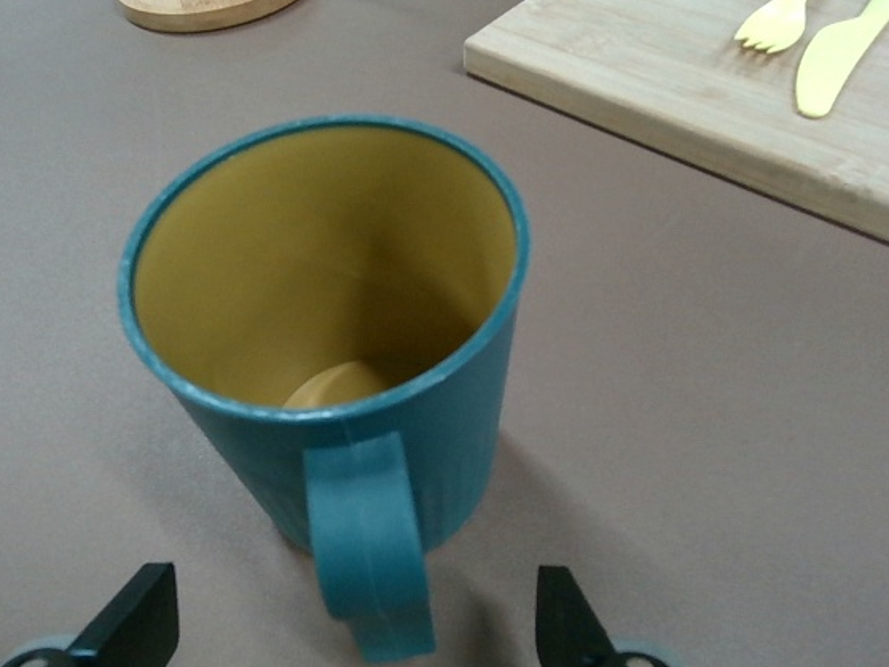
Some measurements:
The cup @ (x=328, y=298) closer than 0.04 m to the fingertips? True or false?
false

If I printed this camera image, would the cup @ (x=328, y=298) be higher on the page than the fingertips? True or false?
true

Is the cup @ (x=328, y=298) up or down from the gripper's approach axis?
up

